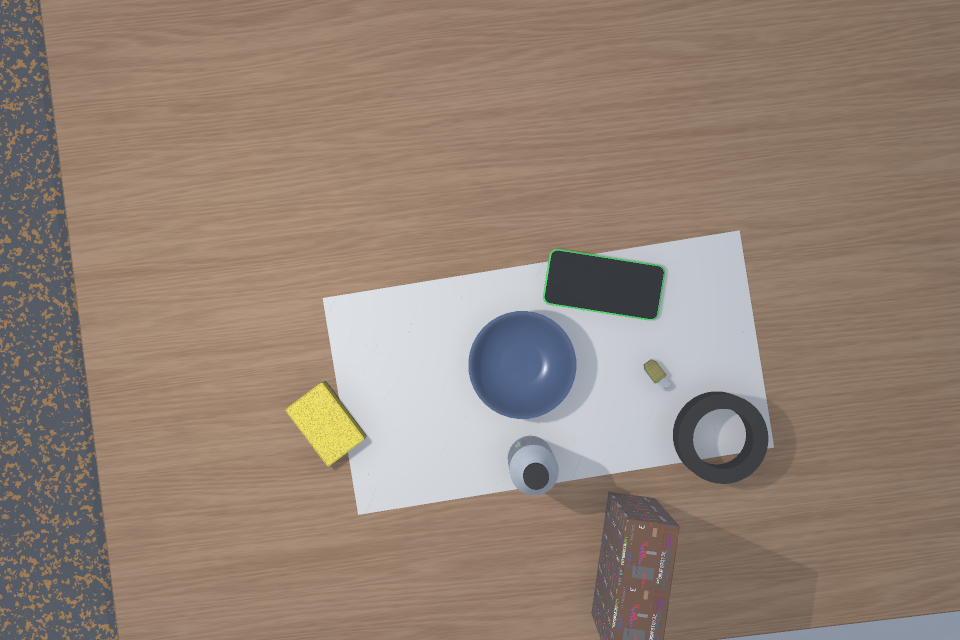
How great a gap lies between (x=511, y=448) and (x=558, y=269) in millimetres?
237

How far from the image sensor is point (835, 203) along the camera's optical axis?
169.5 centimetres

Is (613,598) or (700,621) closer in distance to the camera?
(613,598)

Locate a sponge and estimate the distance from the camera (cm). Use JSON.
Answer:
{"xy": [326, 423], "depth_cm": 166.0}

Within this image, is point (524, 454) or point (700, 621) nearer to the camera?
point (524, 454)

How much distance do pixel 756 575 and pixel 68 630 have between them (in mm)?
1283

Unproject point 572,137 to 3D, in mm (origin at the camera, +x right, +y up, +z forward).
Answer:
(119, 235, 1693)

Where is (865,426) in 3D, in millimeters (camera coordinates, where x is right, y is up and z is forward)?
(498, -138, 1699)

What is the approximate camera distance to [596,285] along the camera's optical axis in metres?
1.687

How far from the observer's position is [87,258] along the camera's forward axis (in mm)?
1696

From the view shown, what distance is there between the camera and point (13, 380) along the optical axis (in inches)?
91.91

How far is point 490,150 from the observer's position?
5.556ft

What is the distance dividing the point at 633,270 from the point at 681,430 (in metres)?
0.213

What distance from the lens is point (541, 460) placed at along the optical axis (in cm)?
154.8

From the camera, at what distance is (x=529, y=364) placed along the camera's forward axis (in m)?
1.693

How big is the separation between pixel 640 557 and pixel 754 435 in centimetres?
26.0

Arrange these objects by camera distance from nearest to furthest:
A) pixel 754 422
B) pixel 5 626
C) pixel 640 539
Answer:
1. pixel 640 539
2. pixel 754 422
3. pixel 5 626

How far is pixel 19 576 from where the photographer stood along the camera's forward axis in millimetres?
2340
